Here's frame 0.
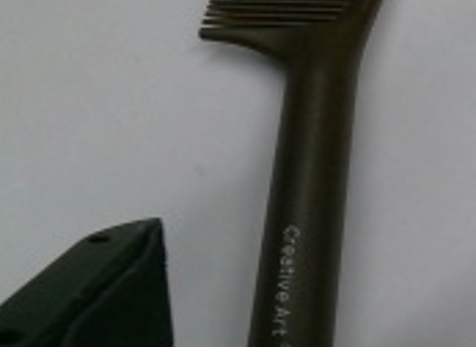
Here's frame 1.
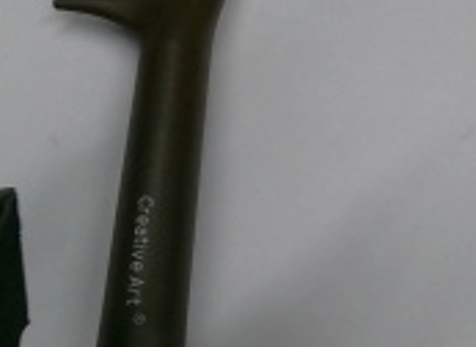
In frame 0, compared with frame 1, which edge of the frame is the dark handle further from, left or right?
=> left
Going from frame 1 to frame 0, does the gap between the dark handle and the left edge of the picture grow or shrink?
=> grow
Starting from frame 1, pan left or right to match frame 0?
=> left
